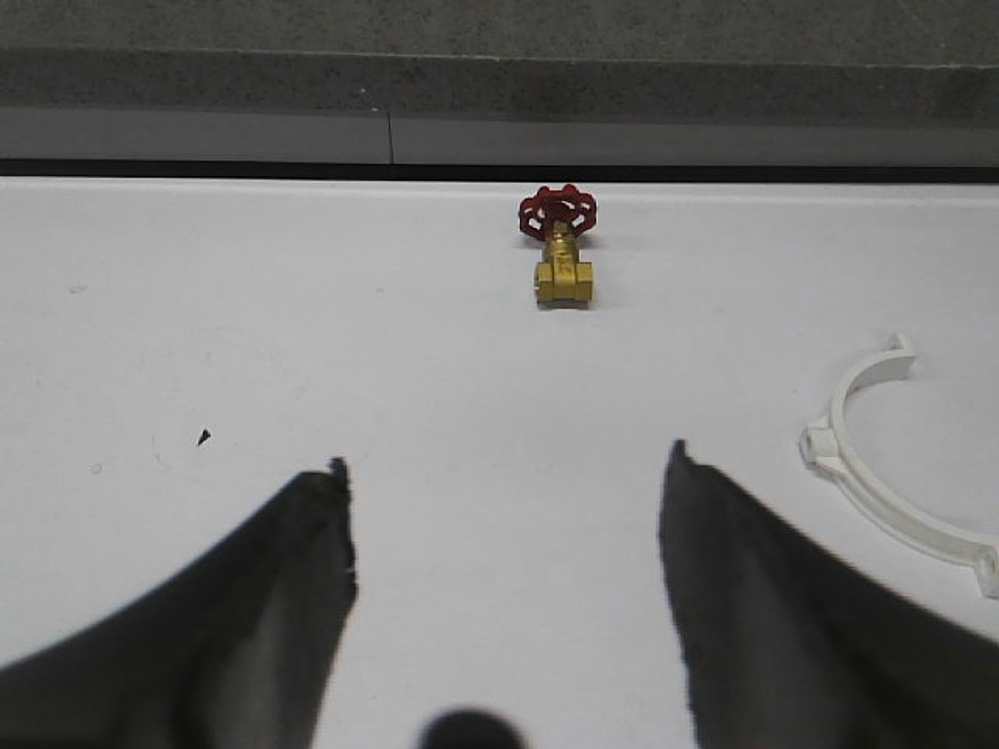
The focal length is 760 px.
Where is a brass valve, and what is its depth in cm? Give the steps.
Location: (556, 217)
Opposite edges: (558, 191), (558, 301)
Apparent size = 301 - 191 = 110 px
Real size ≈ 7.2 cm
Distance from the camera = focal length · real size / apparent size = 760 · 7.2 / 110 = 49.7 cm
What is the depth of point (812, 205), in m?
0.554
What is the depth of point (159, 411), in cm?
41.1
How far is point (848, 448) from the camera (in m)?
0.385
